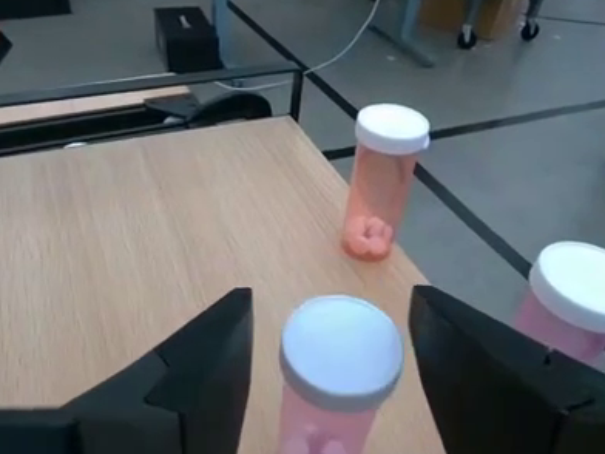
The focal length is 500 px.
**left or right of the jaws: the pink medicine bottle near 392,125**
right

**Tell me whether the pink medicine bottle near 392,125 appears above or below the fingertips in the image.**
above

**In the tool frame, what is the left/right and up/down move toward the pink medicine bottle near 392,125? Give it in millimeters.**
29 mm to the right; 24 mm up

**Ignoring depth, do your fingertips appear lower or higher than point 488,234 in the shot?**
lower

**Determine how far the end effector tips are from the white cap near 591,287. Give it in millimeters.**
68 mm

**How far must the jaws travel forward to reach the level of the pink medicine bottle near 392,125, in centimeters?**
8.6 cm

